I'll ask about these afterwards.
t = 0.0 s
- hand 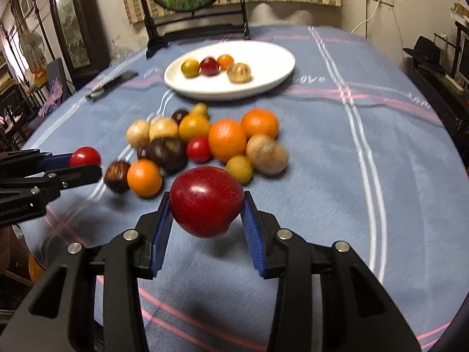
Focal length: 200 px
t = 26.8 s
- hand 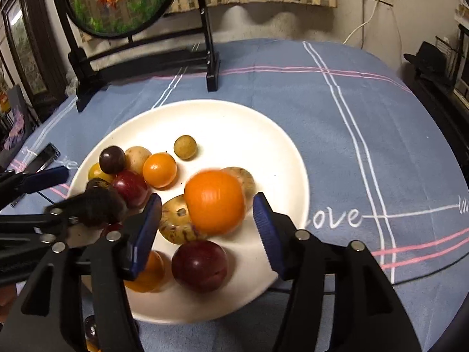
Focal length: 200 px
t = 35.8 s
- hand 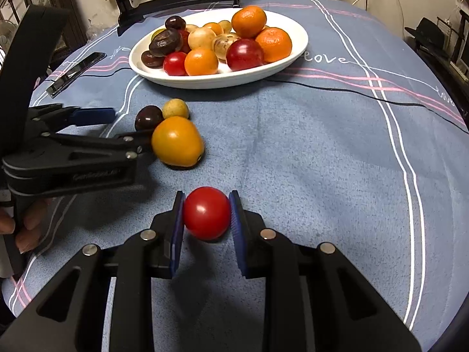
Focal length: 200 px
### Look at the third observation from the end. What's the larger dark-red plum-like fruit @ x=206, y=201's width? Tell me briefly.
Probably around 3.9 centimetres.

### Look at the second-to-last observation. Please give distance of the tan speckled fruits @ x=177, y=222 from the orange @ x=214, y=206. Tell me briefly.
It's about 4.1 centimetres.

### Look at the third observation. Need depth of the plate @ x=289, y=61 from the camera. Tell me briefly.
The camera is 17.7 centimetres from the plate @ x=289, y=61.

